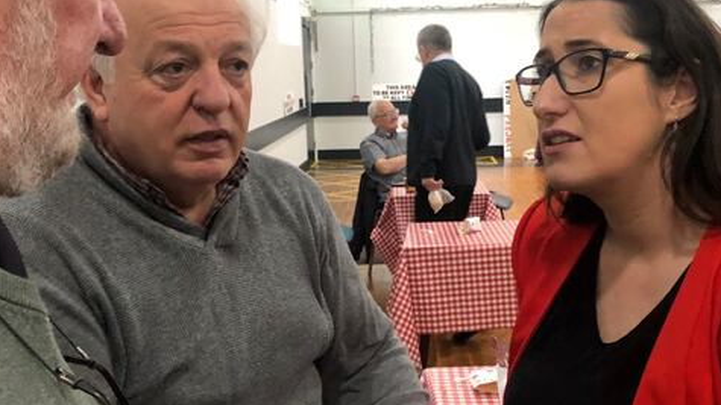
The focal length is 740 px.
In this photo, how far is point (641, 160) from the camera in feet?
4.43

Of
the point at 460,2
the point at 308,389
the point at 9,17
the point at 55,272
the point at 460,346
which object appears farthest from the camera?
the point at 460,2

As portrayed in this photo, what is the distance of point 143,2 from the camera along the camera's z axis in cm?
114

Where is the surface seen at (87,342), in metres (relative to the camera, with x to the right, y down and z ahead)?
(-0.37, 0.19, 1.01)

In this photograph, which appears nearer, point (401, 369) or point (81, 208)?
point (81, 208)

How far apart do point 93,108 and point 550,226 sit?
3.23 ft

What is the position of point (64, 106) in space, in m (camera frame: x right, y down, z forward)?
(-0.29, -0.09, 0.74)

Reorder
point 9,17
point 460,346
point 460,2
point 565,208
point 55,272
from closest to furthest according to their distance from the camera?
1. point 9,17
2. point 55,272
3. point 565,208
4. point 460,346
5. point 460,2

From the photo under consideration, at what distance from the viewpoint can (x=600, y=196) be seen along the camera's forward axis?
4.57ft

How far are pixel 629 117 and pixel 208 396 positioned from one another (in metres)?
0.87

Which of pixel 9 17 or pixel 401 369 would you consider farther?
pixel 401 369

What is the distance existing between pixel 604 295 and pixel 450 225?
9.32 ft

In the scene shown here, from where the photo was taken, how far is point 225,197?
1.22 meters

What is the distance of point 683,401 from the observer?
1148 mm

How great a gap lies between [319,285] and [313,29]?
10.8 metres

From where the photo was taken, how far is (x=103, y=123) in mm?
1185

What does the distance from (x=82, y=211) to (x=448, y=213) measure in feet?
13.3

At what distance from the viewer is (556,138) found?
4.60 feet

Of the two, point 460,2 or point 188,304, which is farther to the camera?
point 460,2

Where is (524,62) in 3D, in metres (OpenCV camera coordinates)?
(2.60, -2.21, 11.68)

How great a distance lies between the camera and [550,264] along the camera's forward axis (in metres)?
1.56

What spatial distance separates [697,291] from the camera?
1189mm

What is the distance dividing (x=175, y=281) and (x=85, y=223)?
152mm
